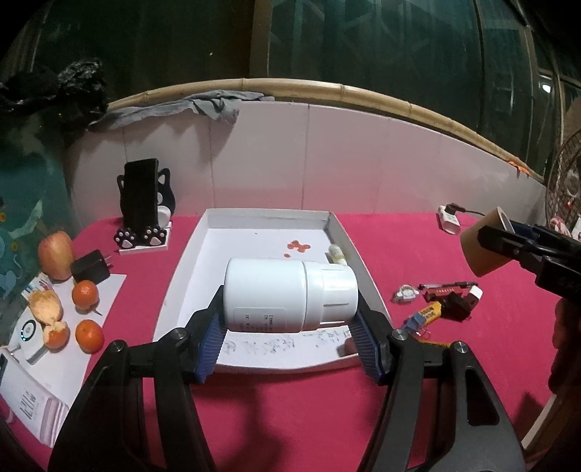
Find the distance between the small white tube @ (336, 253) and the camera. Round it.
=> 35 centimeters
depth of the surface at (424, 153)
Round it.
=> 48 centimeters
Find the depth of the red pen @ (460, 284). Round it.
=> 30 centimeters
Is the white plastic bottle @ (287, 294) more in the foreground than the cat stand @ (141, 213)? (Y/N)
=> Y
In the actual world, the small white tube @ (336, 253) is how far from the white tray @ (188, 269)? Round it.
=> 23 centimeters
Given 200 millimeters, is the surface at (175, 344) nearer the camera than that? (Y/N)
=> Y
